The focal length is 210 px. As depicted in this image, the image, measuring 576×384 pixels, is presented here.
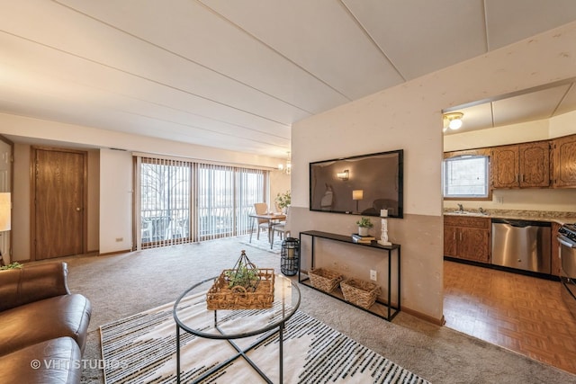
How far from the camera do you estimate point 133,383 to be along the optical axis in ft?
4.66

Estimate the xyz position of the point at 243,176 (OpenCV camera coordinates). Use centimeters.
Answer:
(-139, -48, 661)

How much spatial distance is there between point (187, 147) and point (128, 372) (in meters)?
4.55

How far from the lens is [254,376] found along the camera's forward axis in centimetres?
148

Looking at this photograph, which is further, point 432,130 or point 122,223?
point 122,223

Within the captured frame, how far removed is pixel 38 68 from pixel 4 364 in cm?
249

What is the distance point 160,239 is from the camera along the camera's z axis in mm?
5094

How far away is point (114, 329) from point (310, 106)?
327 centimetres

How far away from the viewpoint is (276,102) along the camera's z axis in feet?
9.12

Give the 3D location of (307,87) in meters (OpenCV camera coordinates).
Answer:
(0.22, -1.19, 2.40)

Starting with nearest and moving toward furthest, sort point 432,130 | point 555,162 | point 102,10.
point 102,10 → point 432,130 → point 555,162

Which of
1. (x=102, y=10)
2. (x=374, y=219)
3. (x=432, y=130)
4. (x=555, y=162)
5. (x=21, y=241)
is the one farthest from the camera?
(x=21, y=241)

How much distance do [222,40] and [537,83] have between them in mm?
2456

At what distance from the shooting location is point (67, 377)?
101cm

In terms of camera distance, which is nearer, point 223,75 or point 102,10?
point 102,10

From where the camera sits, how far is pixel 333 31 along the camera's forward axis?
157cm

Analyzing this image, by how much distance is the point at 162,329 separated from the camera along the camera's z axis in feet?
6.48

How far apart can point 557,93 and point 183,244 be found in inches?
271

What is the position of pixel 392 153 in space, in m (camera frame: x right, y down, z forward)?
(1.17, -0.43, 2.37)

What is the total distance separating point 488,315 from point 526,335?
13.3 inches

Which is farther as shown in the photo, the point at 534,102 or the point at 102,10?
the point at 534,102

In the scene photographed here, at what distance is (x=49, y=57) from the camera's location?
1862 mm

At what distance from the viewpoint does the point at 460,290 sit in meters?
2.84
